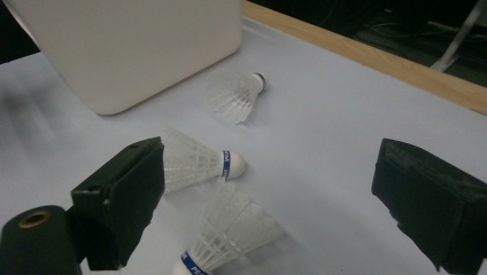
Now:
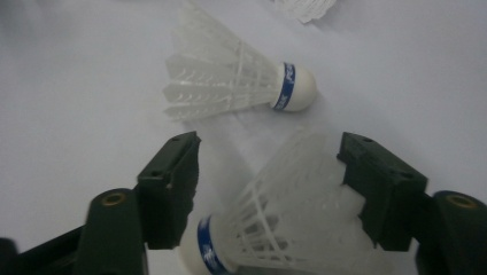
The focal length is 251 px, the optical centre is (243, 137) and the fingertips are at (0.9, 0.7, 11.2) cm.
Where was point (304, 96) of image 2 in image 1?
[238, 168]
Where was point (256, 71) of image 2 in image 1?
[207, 158]
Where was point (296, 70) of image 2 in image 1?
[230, 154]
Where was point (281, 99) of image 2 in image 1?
[224, 171]
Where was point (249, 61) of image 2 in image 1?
[203, 152]
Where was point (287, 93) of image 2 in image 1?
[227, 167]
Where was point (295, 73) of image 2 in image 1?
[230, 156]
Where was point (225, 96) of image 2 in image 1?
[190, 174]
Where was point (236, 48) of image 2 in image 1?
[194, 147]
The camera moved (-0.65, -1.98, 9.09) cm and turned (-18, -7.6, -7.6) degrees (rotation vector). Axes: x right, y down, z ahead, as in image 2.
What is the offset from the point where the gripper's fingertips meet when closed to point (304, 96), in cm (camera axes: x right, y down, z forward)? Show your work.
Match in image 1: (238, 168)
Lens distortion: small
Corrected for the turn = (238, 168) rotated by (18, 7.6, 7.6) degrees = (273, 90)
Shift in x = 273 - 304 = -31 px
Pixels from centre = 273 - 243 = 30 px
Depth = (focal length * move right - pixels from centre * move ahead) / shift = (251 * (-0.65) - 30 * 9.09) / (-31) = (-163.15 - 272.7) / (-31) = -435.85 / (-31) = 14.1 cm
Right of the camera = (x - centre x) * depth / focal length = (304 - 243) * 14.1 / 251 = 3.4 cm
Down from the camera = (y - centre y) * depth / focal length = (96 - 137) * 14.1 / 251 = -2.3 cm
Offset = (right, down, depth) - fingertips = (3.4, -2.3, 14.1) - (0.9, 0.7, 11.2) = (2.5, -3.0, 2.9) cm
Between the fingers? no
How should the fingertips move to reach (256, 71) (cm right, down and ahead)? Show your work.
Match in image 1: (207, 158)
Lens distortion: small
Corrected for the turn = (207, 158) rotated by (18, 7.6, 7.6) degrees = (243, 76)
Shift in x = 243 - 256 = -13 px
Pixels from centre = 243 - 243 = 0 px
Depth = (focal length * move right - pixels from centre * move ahead) / shift = (251 * (-0.65) - 0 * 9.09) / (-13) = (-163.15 - 0) / (-13) = -163.15 / (-13) = 12.6 cm
Right of the camera = (x - centre x) * depth / focal length = (256 - 243) * 12.6 / 251 = 0.7 cm
Down from the camera = (y - centre y) * depth / focal length = (71 - 137) * 12.6 / 251 = -3.3 cm
Offset = (right, down, depth) - fingertips = (0.7, -3.3, 12.6) - (0.9, 0.7, 11.2) = (-0.2, -4.0, 1.4) cm
Between the fingers? no
